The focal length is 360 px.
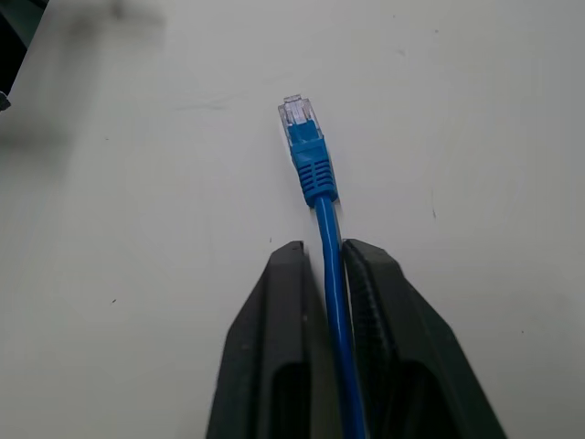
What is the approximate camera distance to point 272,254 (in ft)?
0.285

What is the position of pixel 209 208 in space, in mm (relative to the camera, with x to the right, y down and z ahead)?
(-25, -4, 116)

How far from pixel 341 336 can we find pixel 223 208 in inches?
2.15

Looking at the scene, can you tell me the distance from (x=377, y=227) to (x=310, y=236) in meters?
0.020

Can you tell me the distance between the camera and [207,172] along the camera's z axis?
123mm

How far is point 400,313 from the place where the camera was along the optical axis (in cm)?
6.7

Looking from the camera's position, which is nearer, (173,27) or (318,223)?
(318,223)

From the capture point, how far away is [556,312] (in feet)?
0.309

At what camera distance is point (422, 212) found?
0.110 meters

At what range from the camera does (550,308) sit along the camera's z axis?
9.5 cm

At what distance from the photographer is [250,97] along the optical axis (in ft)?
0.452

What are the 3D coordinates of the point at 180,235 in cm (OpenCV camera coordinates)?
(-3.3, 0.5, 11.2)

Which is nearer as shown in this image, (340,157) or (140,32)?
(340,157)

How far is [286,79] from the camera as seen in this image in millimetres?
140

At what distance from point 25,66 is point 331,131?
147 mm

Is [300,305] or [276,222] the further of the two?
[276,222]

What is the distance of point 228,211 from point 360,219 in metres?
0.042
